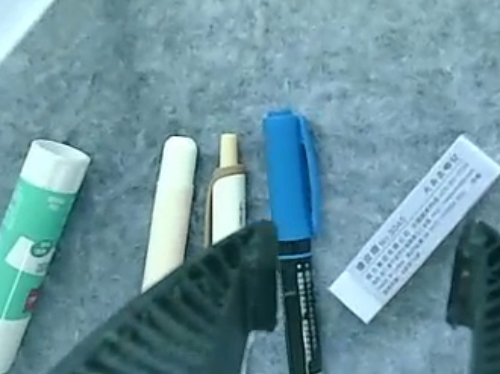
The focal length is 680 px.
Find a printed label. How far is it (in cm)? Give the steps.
Position in the image: (415, 226)
Opposite edges: (348, 307), (483, 152)
Span in the image = sqrt((483 - 348)**2 + (307 - 152)**2) = 206 px
Actual span ~ 5.9 cm
Depth = focal length * actual span / span in the image = 680 * 5.9 / 206 = 19.5 cm
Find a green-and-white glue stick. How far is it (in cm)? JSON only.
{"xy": [18, 259], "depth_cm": 22.6}
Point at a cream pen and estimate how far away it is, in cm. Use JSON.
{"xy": [170, 227], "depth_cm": 22.0}
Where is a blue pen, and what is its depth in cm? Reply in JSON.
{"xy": [291, 168], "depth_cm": 20.9}
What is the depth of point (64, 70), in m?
0.246
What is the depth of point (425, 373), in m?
0.202
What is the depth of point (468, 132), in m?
0.203
